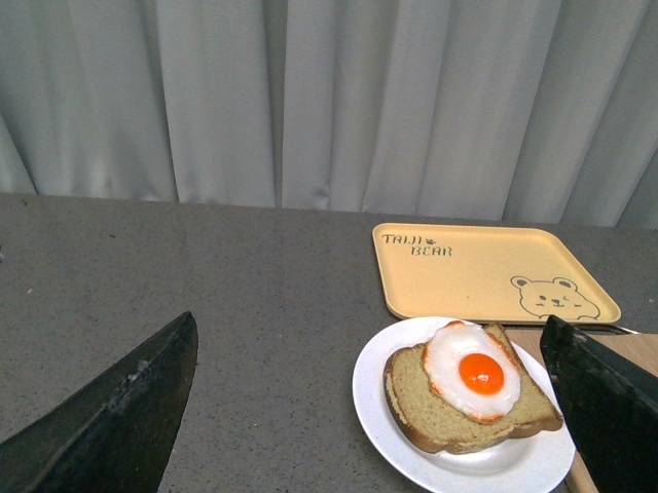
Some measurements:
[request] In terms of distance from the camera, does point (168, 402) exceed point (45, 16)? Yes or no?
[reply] no
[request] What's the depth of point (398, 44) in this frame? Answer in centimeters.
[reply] Its depth is about 56.9 cm.
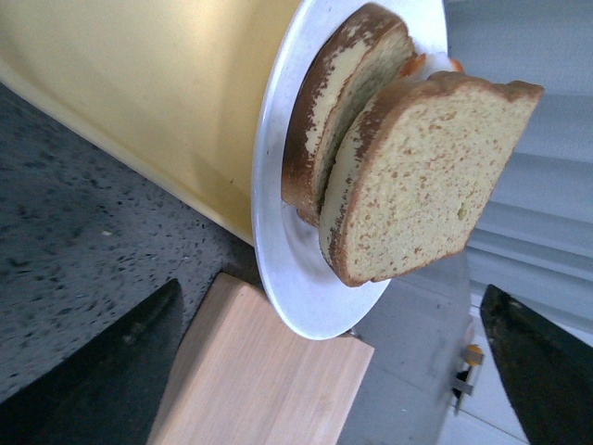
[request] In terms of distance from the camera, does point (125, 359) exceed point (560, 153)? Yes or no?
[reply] no
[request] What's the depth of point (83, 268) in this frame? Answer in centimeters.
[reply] Its depth is about 11.9 cm.
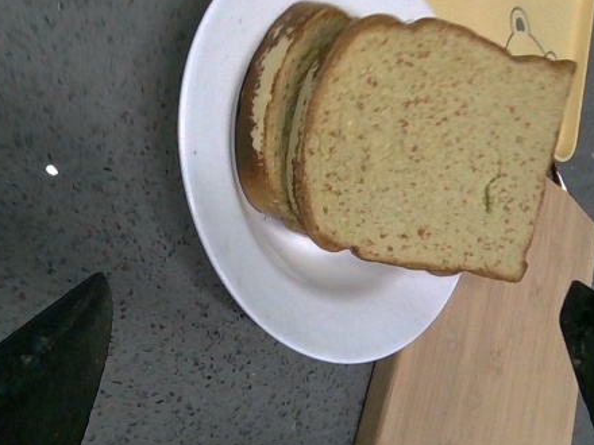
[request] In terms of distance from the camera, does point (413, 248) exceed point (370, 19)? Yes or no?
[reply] yes
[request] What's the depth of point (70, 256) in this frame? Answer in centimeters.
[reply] Its depth is about 19.3 cm.
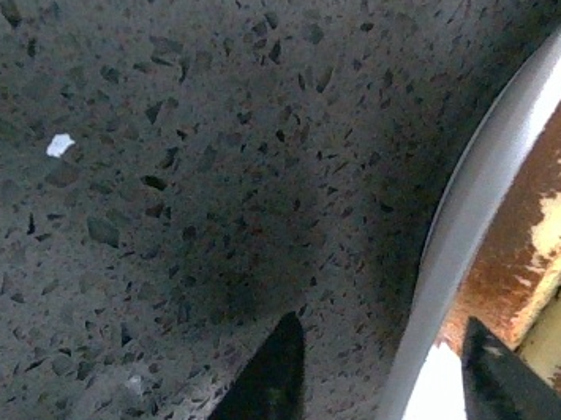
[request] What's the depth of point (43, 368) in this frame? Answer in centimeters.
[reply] Its depth is about 8.0 cm.
